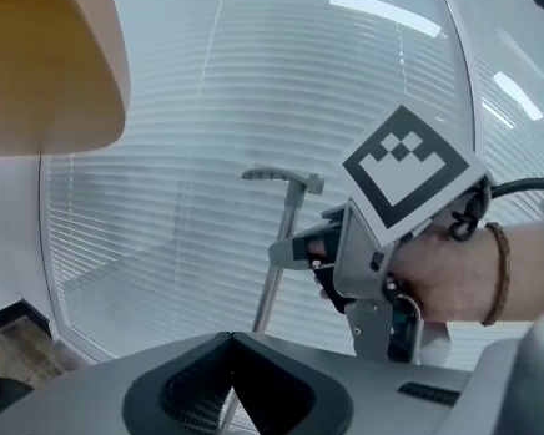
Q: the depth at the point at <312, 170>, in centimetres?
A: Its depth is about 30.9 centimetres.
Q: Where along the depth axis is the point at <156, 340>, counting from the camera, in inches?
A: That's 14.3 inches.
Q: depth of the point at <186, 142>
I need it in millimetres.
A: 315 millimetres.
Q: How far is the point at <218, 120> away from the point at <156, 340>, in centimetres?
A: Best guess: 53.7 centimetres.
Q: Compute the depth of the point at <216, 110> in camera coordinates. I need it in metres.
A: Looks like 0.307 metres.
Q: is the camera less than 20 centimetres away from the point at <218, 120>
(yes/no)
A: no
